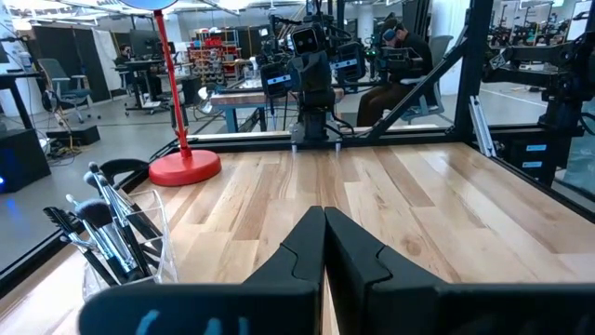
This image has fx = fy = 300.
**Question:** In this picture, how far from the camera is pixel column 495, row 273?
**Answer:** 326 mm.

**Question:** In this picture, how far from the camera is pixel column 125, row 79?
**Answer:** 4907 mm.

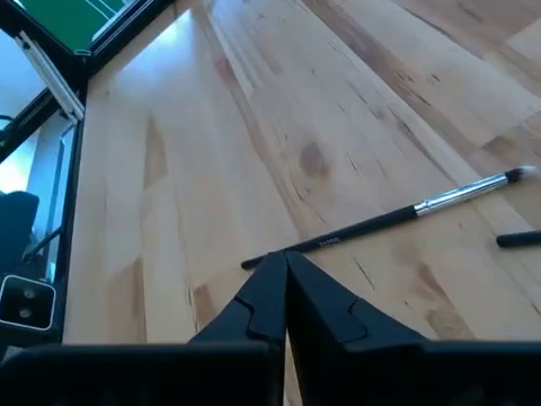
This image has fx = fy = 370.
**Question:** In this picture, how far from the camera is pixel column 486, row 175?
**Answer:** 176 mm.

**Question:** In this picture, how far from the camera is pixel column 205, row 268?
**Answer:** 243 mm.

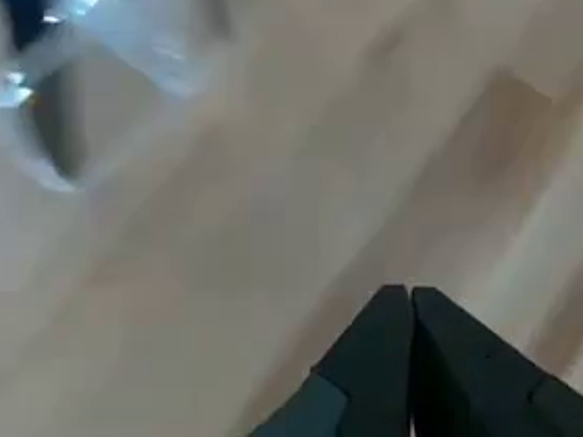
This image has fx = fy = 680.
**Question:** In this picture, how far from the camera is pixel column 563, row 421?
**Answer:** 62 mm.

**Question:** In this picture, how far from the camera is pixel column 13, row 202?
**Answer:** 248 mm.

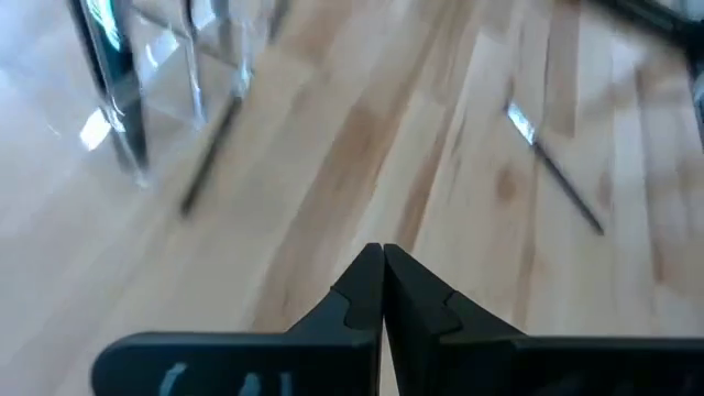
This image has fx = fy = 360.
**Question:** In this picture, how far from the camera is pixel column 637, row 237?
**Answer:** 333 mm.

**Question:** In this picture, how far from the camera is pixel column 188, row 319?
**Answer:** 202 mm.

